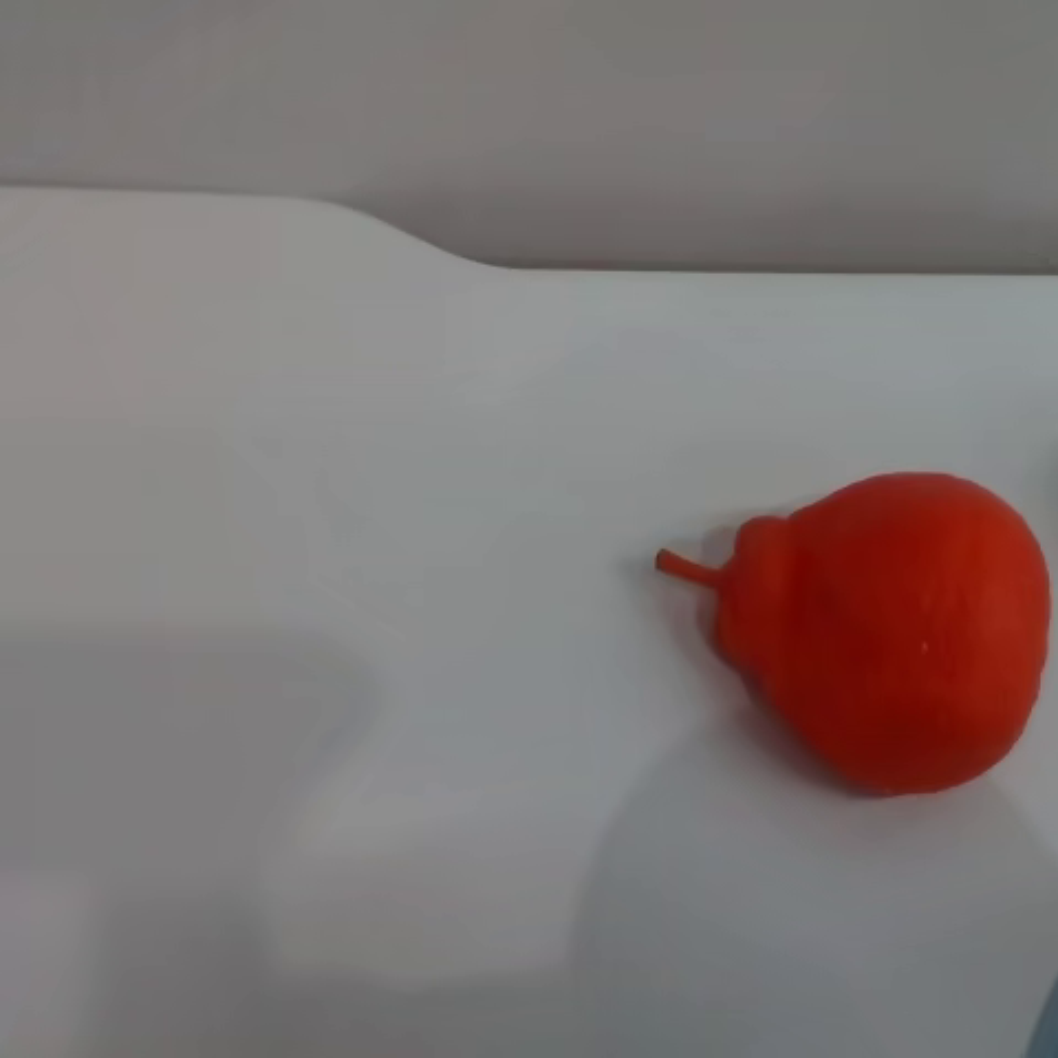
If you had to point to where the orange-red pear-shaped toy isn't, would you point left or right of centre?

left

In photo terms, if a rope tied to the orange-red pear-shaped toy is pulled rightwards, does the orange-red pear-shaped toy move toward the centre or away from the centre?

away from the centre

